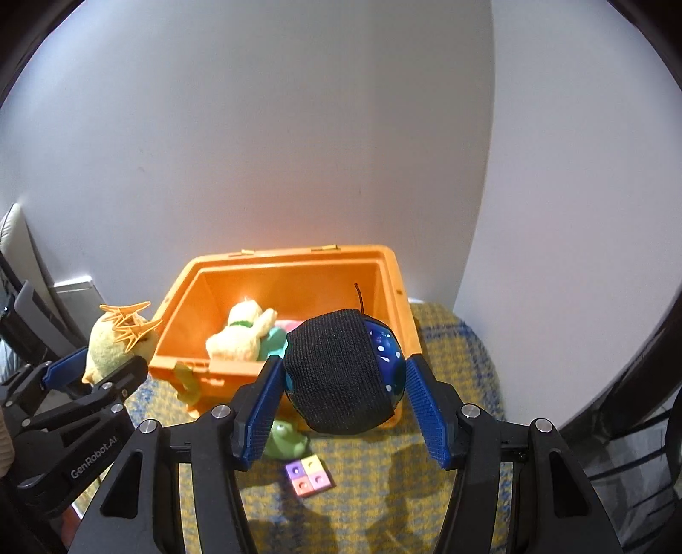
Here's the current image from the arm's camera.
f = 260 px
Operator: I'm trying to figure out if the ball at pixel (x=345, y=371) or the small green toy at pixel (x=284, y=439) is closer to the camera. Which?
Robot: Going with the ball.
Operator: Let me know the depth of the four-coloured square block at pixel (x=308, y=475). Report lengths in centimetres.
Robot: The four-coloured square block at pixel (x=308, y=475) sits about 23.0 centimetres away.
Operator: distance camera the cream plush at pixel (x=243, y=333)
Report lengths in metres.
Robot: Close to 0.313 metres.
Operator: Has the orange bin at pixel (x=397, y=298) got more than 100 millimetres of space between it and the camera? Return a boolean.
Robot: true
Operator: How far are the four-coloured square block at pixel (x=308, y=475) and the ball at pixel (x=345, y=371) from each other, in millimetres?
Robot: ~211 millimetres
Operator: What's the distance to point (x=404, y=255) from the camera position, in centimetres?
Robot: About 44.2 centimetres.
